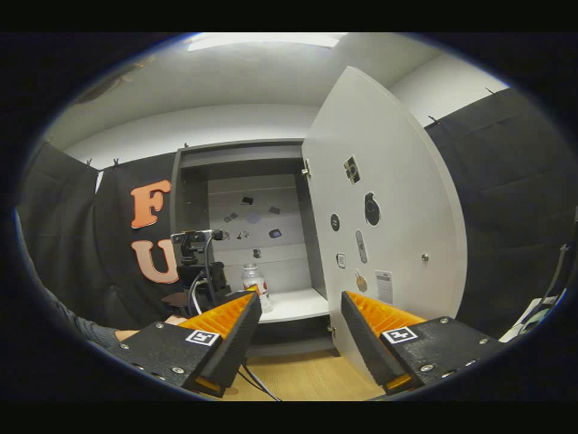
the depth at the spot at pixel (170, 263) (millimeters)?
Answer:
877
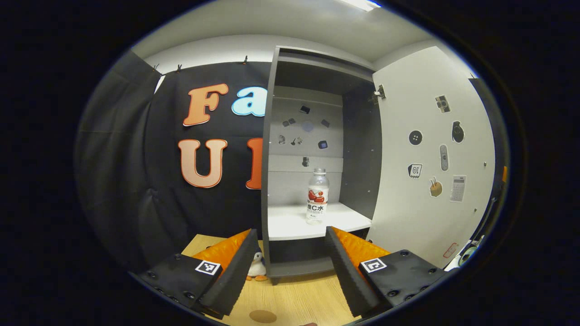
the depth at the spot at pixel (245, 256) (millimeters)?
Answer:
99
